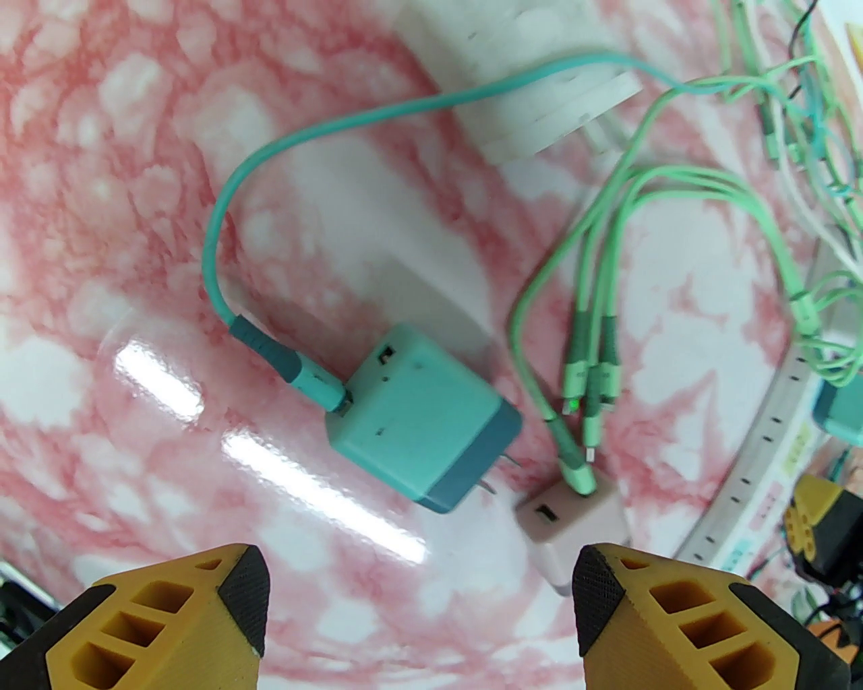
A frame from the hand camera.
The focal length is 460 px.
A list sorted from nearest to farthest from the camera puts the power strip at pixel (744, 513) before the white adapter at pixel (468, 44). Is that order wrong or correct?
Wrong.
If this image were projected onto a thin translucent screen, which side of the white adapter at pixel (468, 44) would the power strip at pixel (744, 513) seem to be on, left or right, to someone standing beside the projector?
Right.
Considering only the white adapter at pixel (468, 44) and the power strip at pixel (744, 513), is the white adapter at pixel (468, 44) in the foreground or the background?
The foreground.
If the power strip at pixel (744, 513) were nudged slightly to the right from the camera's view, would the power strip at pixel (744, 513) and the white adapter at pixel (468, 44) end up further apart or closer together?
Further apart.
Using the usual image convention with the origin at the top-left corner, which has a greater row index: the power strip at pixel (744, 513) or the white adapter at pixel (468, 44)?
The power strip.
